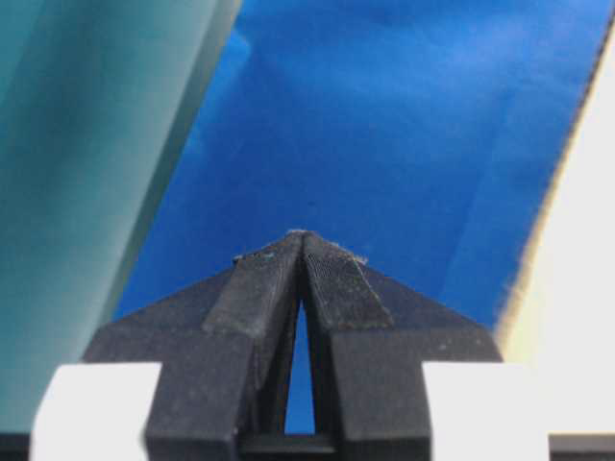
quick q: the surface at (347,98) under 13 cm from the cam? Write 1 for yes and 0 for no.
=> 0
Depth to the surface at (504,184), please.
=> 29.7 cm
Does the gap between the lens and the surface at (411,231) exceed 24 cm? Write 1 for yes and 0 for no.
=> 1
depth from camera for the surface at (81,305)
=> 29.6 cm
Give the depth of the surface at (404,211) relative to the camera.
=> 30.3 cm
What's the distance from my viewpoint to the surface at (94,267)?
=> 29.6 cm
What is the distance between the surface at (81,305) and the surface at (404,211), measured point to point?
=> 16.4 cm
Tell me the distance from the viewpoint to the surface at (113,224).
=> 29.6 cm
